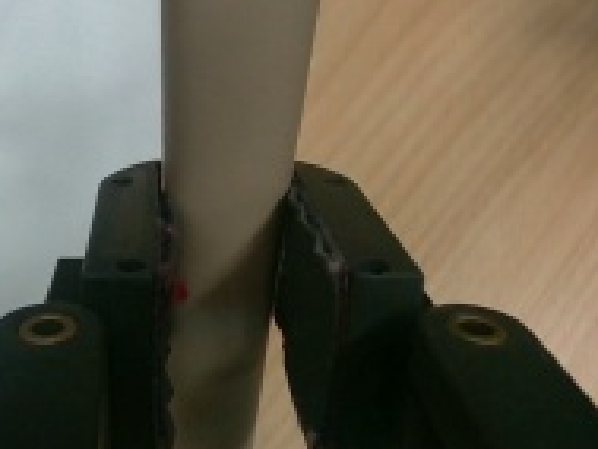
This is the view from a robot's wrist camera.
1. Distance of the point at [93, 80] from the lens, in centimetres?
~21.3 centimetres
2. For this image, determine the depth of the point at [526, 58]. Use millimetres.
~263 millimetres
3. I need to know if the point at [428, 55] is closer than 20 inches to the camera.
yes
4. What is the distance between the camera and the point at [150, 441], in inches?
~3.1 inches
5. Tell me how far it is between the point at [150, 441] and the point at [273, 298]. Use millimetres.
~31 millimetres
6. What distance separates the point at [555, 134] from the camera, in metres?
~0.253 metres
